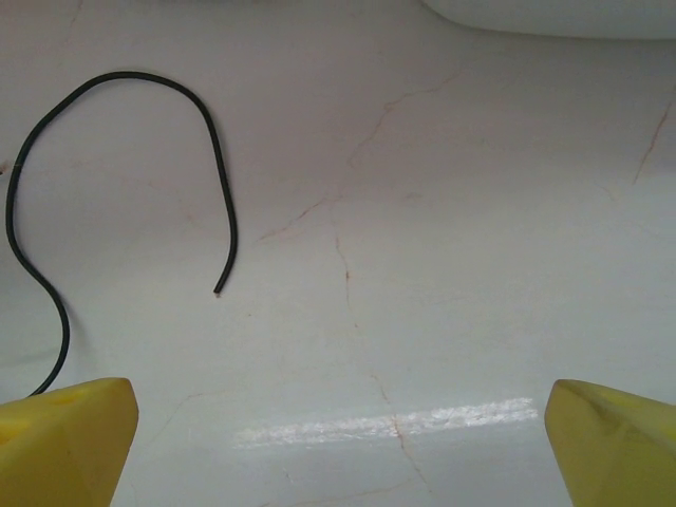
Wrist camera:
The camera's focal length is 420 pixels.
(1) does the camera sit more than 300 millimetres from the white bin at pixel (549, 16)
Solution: no
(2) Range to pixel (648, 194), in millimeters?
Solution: approx. 162 millimetres
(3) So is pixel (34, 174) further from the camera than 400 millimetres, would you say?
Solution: no
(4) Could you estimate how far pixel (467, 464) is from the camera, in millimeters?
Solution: approx. 184 millimetres
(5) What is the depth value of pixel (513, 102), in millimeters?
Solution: approx. 169 millimetres
